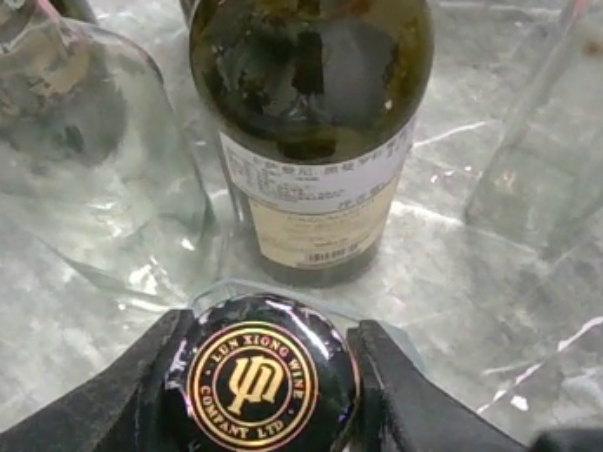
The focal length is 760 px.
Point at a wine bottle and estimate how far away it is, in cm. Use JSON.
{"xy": [310, 19], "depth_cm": 19.4}
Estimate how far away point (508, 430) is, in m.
0.374
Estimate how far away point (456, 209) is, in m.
0.407
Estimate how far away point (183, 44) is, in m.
0.434
